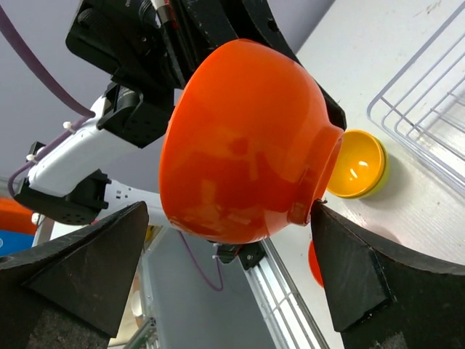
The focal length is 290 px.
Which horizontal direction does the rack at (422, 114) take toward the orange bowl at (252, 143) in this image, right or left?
left
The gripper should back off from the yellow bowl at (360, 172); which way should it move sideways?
left
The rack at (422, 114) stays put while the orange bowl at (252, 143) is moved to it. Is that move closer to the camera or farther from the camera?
farther
